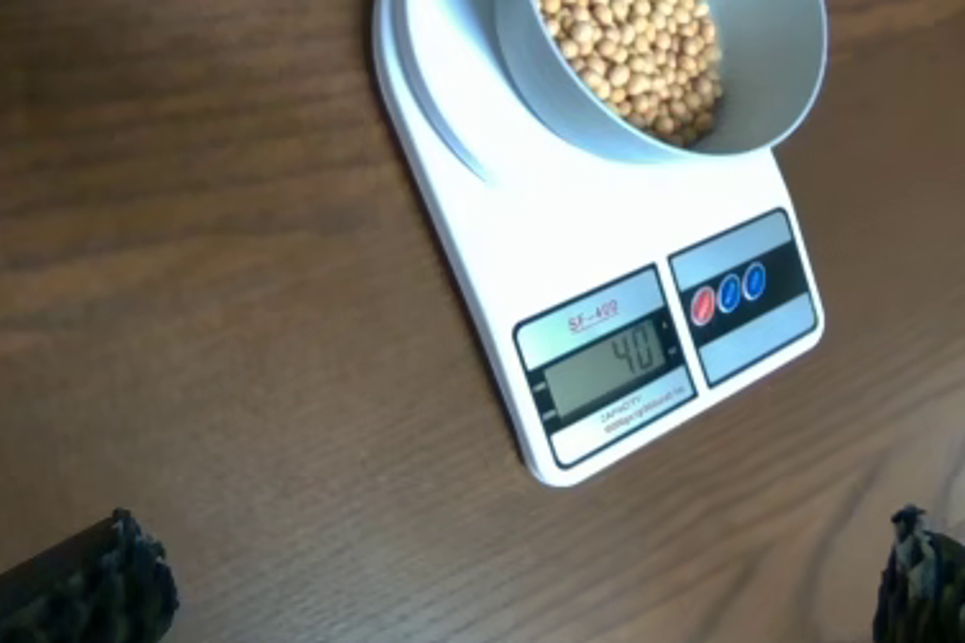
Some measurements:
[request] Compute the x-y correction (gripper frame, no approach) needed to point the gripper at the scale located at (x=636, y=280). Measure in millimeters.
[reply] To center the scale located at (x=636, y=280) on the tool axis, the gripper moves 40 millimeters to the right and 67 millimeters down.
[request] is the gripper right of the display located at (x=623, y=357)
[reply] no
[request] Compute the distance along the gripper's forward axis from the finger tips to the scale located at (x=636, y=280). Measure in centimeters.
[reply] For the fingertips to be even with the scale located at (x=636, y=280), the arm must advance 21.5 centimeters.
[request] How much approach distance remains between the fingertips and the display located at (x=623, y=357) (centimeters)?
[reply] Along the gripper's pointing direction, the display located at (x=623, y=357) lies ahead of the fingertips by 19.7 centimeters.
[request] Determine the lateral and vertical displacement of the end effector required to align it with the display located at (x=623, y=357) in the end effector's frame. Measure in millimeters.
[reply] To center the display located at (x=623, y=357) on the tool axis, the gripper moves 35 millimeters to the right and 91 millimeters down.
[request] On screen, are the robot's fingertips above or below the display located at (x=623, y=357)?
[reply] In the image, the robot's fingertips are below the display located at (x=623, y=357).
